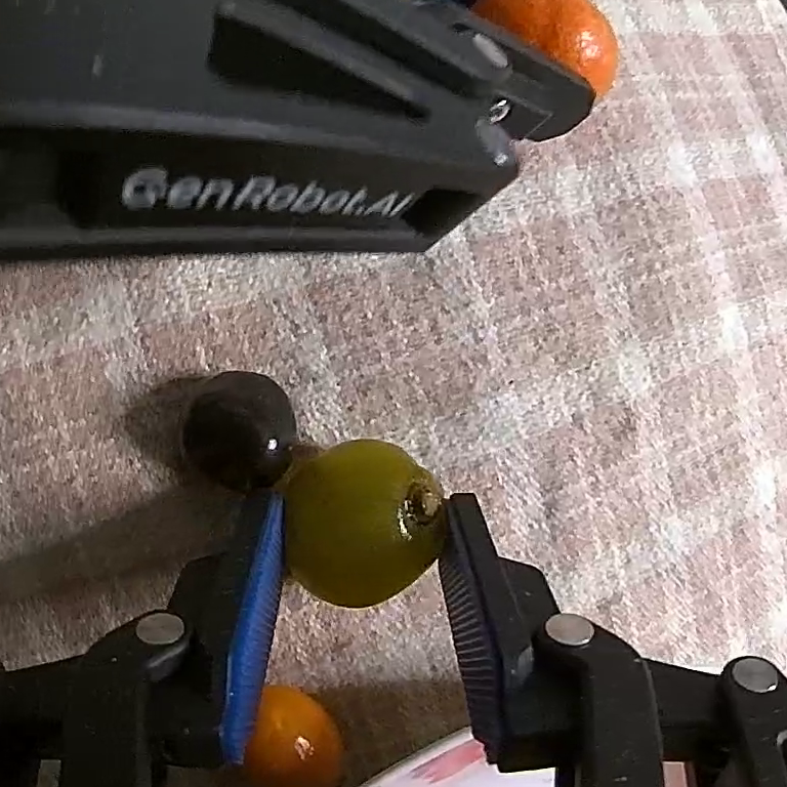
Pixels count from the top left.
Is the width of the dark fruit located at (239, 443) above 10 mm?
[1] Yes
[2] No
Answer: 1
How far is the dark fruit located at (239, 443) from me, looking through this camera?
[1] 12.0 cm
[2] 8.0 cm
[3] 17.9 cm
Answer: 1
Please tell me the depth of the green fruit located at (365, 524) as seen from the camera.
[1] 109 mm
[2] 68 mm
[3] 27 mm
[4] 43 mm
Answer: 1
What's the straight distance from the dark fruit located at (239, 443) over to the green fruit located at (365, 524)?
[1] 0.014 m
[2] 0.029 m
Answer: 2
